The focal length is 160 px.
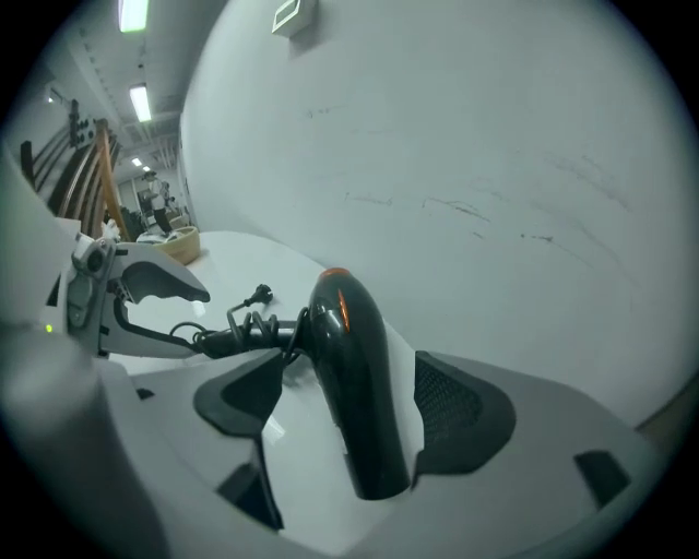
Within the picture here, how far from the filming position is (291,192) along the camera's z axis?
361 mm

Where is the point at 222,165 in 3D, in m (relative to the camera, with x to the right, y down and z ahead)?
(-0.588, -0.512, 0.556)

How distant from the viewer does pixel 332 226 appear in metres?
0.331

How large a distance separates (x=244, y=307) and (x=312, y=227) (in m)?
0.228

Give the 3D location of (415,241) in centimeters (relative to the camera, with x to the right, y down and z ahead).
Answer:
(10.0, -5.4, 24.2)

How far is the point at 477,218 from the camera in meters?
0.173

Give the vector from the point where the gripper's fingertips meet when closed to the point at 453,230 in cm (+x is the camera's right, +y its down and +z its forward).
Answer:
(14.8, -11.6, 9.3)

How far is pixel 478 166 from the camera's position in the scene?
0.474 feet

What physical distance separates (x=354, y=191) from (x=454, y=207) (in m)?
0.162

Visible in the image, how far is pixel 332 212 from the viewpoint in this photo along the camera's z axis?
314 mm

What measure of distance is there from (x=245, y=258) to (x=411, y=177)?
0.454 meters

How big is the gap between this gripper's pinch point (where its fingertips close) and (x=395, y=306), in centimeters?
23.6

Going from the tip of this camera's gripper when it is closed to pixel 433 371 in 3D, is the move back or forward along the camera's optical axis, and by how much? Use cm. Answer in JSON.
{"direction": "back", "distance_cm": 4.5}

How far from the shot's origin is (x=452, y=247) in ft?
0.690

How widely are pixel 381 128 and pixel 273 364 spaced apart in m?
0.294

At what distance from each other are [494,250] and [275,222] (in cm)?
51.5

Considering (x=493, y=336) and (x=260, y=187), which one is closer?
(x=493, y=336)

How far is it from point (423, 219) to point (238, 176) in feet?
2.173

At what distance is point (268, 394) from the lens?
0.065m

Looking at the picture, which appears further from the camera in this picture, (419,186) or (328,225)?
(328,225)

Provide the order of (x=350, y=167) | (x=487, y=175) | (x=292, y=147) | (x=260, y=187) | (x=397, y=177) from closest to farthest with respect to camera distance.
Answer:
(x=487, y=175) < (x=397, y=177) < (x=350, y=167) < (x=292, y=147) < (x=260, y=187)

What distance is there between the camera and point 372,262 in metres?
0.309

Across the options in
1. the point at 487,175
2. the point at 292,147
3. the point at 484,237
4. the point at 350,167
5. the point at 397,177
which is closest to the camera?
the point at 487,175

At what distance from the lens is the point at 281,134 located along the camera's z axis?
0.294 metres

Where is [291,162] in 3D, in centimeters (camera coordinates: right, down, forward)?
(-13.4, -25.9, 31.6)

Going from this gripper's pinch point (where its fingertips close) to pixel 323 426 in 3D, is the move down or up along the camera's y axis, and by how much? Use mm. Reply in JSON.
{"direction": "down", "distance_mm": 121}

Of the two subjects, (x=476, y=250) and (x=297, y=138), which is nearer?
(x=476, y=250)
